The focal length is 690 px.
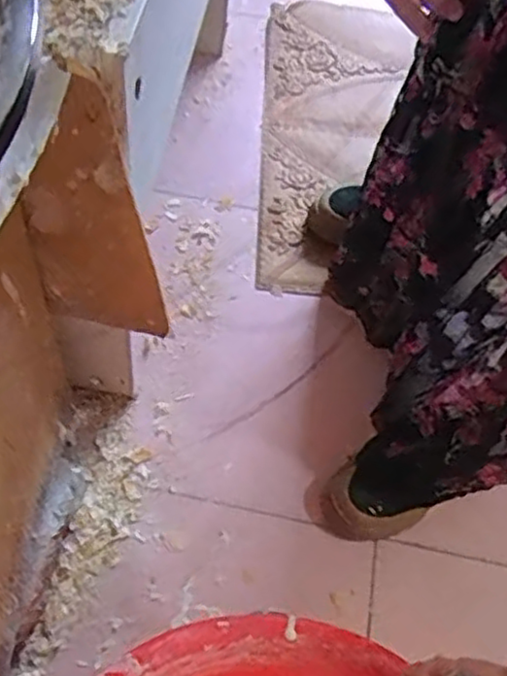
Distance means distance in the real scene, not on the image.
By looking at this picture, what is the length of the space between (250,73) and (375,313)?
0.567 metres

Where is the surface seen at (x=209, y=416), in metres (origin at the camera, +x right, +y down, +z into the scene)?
(-0.063, 0.109, 0.943)

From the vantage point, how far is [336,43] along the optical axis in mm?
1364

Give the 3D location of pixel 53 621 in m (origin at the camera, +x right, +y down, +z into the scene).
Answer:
(-0.236, 0.334, 0.780)

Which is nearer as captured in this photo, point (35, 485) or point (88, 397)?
point (35, 485)

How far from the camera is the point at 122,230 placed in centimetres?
57.0

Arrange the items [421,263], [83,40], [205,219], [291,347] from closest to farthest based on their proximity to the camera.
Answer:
[83,40] < [421,263] < [291,347] < [205,219]

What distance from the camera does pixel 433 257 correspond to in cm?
83.2

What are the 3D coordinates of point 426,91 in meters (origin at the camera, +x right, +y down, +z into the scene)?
(0.174, -0.250, 0.737)

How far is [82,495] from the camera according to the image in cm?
84.0

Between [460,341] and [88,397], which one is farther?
[88,397]

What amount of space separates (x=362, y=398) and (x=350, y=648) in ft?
1.691

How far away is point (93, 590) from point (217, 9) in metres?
1.044

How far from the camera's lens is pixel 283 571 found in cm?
85.7

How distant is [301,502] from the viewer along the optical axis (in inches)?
35.77

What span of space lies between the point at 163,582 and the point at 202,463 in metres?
0.160

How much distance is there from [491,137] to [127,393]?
1.744 feet

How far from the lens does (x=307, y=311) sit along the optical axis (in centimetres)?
104.3

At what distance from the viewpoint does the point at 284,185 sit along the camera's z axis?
46.08 inches

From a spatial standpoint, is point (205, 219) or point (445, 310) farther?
point (205, 219)

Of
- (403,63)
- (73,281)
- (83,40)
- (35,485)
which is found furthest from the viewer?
(403,63)

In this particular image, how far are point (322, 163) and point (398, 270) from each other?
0.380 meters

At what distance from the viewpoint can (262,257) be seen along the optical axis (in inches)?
43.06
